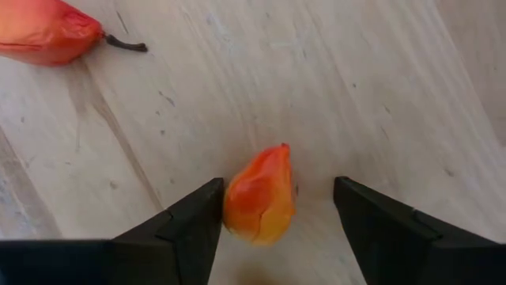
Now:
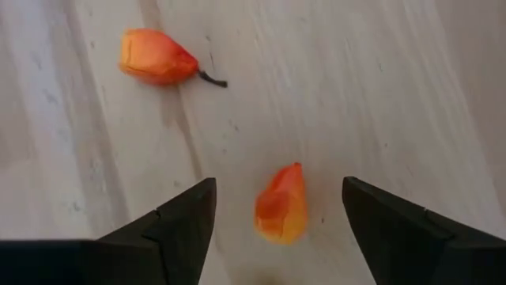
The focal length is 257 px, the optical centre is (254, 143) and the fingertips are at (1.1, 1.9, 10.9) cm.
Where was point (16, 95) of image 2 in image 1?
out of view
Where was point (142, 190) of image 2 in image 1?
[72, 202]
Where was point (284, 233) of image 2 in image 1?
[261, 232]
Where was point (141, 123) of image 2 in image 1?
[48, 119]
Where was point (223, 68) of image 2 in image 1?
[137, 27]
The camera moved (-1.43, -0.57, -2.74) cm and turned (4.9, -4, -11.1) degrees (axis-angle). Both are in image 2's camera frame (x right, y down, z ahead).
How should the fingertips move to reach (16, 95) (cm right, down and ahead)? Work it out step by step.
In image 1: out of view, so can't triangulate
Estimated depth ~ 15.3 cm
Right of the camera ~ -14.4 cm
Down from the camera ~ -2.9 cm
From the fingertips = (right, down, depth) - fingertips = (-14.4, -2.9, 15.3) - (1.1, 1.9, 10.9) = (-15.5, -4.8, 4.4) cm
Between the fingers? no
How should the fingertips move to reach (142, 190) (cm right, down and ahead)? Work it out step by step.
In image 1: (72, 202)
Lens distortion: small
Without the rotation = (72, 202) rotated by (-4.9, 4, 11.1) degrees = (85, 188)
Disparity in x = 85 - 142 = -57 px
Pixels from centre = 85 - 254 = -169 px
Depth = (focal length * move right - pixels from centre * move ahead) / disparity = (257 * (-1.43) - (-169) * (-2.74)) / (-57) = (-367.51 - 463.06) / (-57) = -830.57 / (-57) = 14.6 cm
Right of the camera = (x - centre x) * depth / focal length = (142 - 254) * 14.6 / 257 = -6.4 cm
Down from the camera = (y - centre y) * depth / focal length = (190 - 143) * 14.6 / 257 = 2.7 cm
From the fingertips = (right, down, depth) - fingertips = (-6.4, 2.7, 14.6) - (1.1, 1.9, 10.9) = (-7.5, 0.8, 3.7) cm
Between the fingers? no
